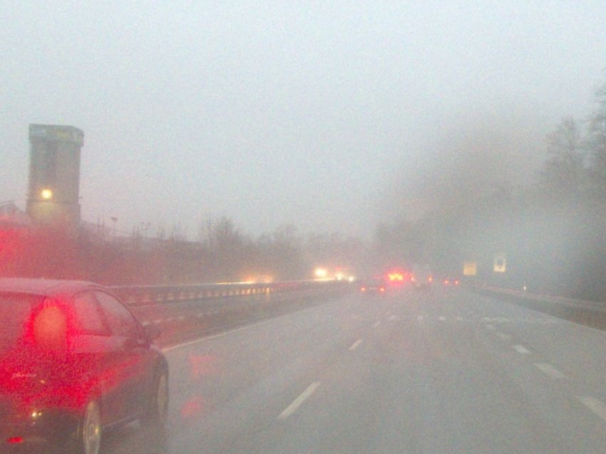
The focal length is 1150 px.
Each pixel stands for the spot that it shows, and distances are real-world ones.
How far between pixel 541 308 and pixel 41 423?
1409 inches

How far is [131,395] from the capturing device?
34.0 ft

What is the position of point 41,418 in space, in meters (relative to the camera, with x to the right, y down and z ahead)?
(-1.66, 1.18, 7.65)

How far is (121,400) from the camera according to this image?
1018cm

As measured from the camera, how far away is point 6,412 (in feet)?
24.6

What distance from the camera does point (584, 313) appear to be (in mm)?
41559

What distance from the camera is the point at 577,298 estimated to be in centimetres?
4175

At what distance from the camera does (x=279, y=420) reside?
12823 millimetres

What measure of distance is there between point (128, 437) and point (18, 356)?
2539 millimetres

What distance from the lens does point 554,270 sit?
138ft

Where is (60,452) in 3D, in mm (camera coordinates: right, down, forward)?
(-1533, 1378, 7589)

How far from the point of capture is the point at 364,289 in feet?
244

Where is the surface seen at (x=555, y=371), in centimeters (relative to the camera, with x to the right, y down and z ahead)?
(931, 510, 4174)

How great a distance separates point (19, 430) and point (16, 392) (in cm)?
27

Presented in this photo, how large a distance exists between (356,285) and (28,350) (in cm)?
6751

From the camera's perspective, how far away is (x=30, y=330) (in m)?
7.61
